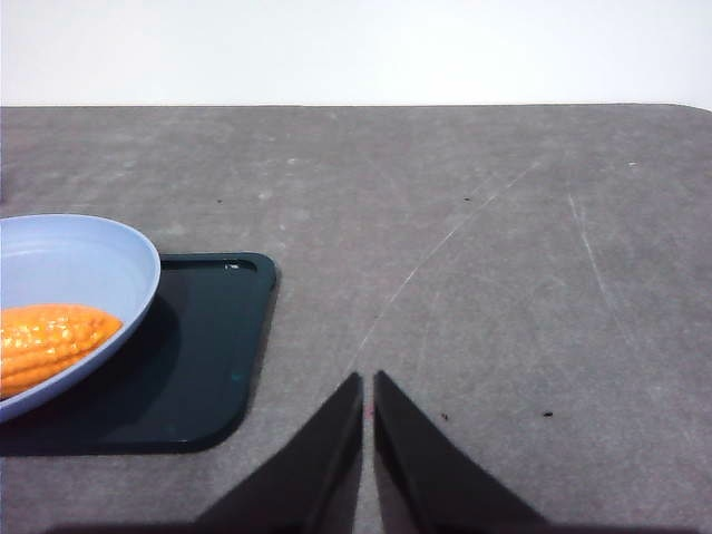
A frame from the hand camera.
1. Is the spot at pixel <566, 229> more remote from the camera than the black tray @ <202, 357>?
yes
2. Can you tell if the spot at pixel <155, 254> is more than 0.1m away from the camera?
yes
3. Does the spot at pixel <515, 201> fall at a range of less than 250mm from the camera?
no
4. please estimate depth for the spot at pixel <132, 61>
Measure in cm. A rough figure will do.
69cm
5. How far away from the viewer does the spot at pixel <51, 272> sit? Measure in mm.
353mm
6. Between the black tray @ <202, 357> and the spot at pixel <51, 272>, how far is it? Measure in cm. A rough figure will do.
14cm
